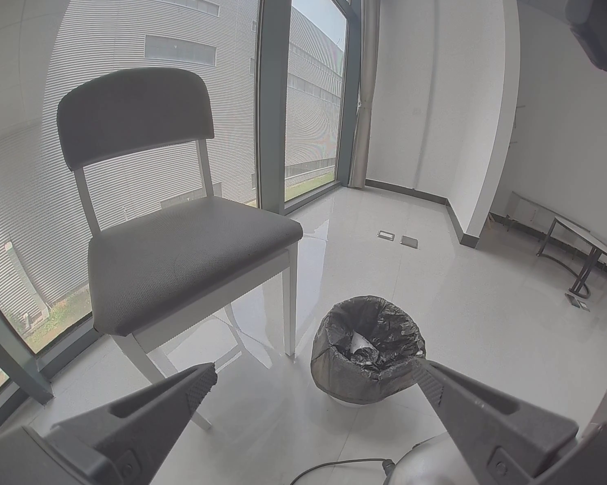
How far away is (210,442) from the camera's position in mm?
357

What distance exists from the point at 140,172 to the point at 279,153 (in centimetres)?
75.4

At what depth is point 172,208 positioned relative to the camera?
1.606 feet

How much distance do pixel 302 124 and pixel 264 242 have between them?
1.613 m

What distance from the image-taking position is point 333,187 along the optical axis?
7.876ft

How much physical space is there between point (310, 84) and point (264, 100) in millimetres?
736

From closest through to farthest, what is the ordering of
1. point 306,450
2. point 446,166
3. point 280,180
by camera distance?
1. point 306,450
2. point 280,180
3. point 446,166

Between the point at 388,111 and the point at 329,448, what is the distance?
301.4 centimetres

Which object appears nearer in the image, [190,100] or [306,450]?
[306,450]

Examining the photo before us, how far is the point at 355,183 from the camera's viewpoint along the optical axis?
2539mm

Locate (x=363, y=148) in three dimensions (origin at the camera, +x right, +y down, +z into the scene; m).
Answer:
(0.698, -1.120, 2.348)

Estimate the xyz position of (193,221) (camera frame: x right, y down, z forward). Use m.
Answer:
(-0.225, -0.045, 0.406)

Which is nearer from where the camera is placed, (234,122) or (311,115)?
(234,122)

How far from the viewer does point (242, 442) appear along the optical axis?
372 mm

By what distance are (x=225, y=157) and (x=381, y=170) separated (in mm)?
2175

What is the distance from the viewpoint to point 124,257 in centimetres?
28.2

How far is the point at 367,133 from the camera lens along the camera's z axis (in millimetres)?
2273

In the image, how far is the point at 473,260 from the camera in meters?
1.212

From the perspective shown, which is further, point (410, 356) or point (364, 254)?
point (364, 254)

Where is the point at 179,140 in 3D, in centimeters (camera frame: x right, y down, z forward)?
(-32.3, -27.2, 47.9)

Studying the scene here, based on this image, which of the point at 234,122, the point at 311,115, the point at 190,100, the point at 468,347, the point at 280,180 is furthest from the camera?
the point at 311,115

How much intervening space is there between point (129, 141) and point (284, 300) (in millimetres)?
530

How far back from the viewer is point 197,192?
967 millimetres
